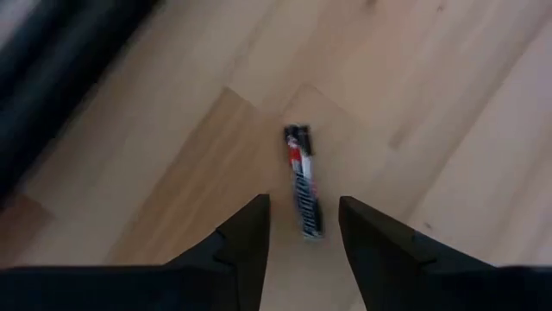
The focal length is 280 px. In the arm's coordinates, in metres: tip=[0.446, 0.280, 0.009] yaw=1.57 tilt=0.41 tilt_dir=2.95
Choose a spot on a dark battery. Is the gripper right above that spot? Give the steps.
Dark battery: at (301, 180)
Spot straight below the gripper: (303, 207)
Error right in the picture: about -0.002 m
Error up in the picture: about 0.010 m
Picture right, in the arm's axes = (cos(yaw), sin(yaw)) = (cos(1.57), sin(1.57)) = (0.001, 1.000)
Picture up, in the arm's axes = (-sin(yaw), cos(yaw)) = (-1.000, 0.001)
Move = error right * picture right + error up * picture up = -0.002 * (0.001, 1.000) + 0.010 * (-1.000, 0.001) = (-0.010, -0.002) m
New position = tip + move = (0.446, 0.280) + (-0.010, -0.002) = (0.436, 0.278) m
Length of the move = sqrt((-0.010)^2 + (-0.002)^2) = 0.010 m
Lined up (within 0.02 m)? 0.010 < 0.02, so yes
